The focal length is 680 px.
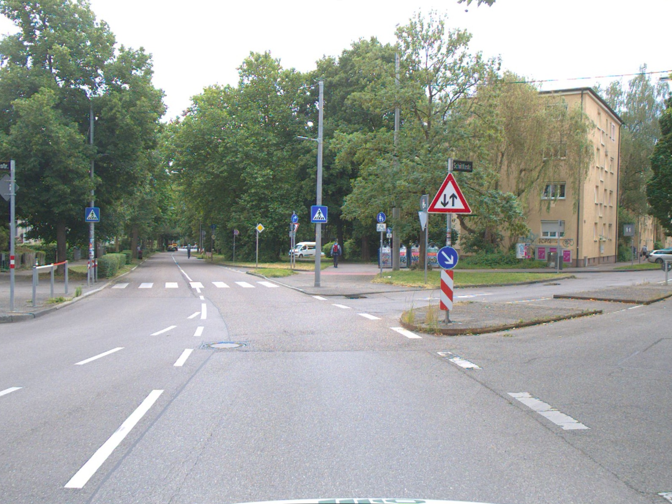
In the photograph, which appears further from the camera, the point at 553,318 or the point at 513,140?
the point at 513,140

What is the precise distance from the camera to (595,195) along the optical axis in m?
55.2

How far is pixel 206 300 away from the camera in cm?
2065

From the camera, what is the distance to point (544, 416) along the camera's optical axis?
249 inches

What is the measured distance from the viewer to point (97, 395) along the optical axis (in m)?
7.18

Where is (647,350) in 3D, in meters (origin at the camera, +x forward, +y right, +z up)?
(10.52, 4.82, -1.46)

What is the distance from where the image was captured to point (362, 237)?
63.2 m

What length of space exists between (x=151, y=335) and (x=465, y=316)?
21.4 feet

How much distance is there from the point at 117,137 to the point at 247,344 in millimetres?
23005

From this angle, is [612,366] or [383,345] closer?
[612,366]

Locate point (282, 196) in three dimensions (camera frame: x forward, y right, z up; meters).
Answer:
(67.81, -5.33, 5.31)

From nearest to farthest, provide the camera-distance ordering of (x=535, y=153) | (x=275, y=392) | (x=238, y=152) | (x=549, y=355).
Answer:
(x=275, y=392), (x=549, y=355), (x=535, y=153), (x=238, y=152)

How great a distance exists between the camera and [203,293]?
23542mm

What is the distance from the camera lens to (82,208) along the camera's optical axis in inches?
1125

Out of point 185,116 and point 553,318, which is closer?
point 553,318

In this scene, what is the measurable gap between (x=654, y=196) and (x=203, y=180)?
129ft

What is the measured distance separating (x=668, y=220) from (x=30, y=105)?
54.5 meters

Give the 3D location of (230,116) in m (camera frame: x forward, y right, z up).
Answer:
(64.08, -9.96, 12.19)

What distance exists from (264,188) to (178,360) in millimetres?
51740

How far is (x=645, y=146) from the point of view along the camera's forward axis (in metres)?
72.7

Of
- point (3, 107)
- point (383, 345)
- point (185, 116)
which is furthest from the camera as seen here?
point (185, 116)

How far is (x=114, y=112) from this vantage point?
28567 millimetres

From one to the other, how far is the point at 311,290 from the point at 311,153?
3537 centimetres
